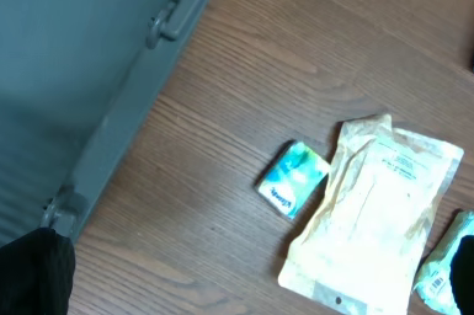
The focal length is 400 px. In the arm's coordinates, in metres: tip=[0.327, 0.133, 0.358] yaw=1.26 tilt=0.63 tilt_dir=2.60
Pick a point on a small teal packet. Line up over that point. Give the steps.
Small teal packet: at (298, 171)
Where the gripper would land: (201, 190)
Error right in the image ~ 0.103 m
Error up in the image ~ 0.022 m
Image right, in the arm's axes = (cos(yaw), sin(yaw)) = (cos(1.26), sin(1.26)) = (0.306, 0.952)
Image up, in the arm's axes = (-sin(yaw), cos(yaw)) = (-0.952, 0.306)
Move = error right * image right + error up * image up = 0.103 * (0.306, 0.952) + 0.022 * (-0.952, 0.306) = (0.011, 0.105) m
New position = tip + move = (0.327, 0.133) + (0.011, 0.105) = (0.338, 0.238) m
Length of the move = sqrt(0.011**2 + 0.105**2) = 0.106 m
Lined up before the move (within 0.02 m)? 0.106 >= 0.02, so no
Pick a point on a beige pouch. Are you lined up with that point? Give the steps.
Beige pouch: at (356, 251)
Where the gripper would land: (201, 190)
Error right in the image ~ 0.169 m
Error up in the image ~ -0.064 m
Image right, in the arm's axes = (cos(yaw), sin(yaw)) = (cos(1.26), sin(1.26)) = (0.306, 0.952)
Image up, in the arm's axes = (-sin(yaw), cos(yaw)) = (-0.952, 0.306)
Move = error right * image right + error up * image up = 0.169 * (0.306, 0.952) + (-0.064) * (-0.952, 0.306) = (0.113, 0.141) m
New position = tip + move = (0.327, 0.133) + (0.113, 0.141) = (0.440, 0.274) m
Length of the move = sqrt(0.113**2 + 0.141**2) = 0.181 m
Lined up (within 0.02 m)? 0.181 >= 0.02, so no
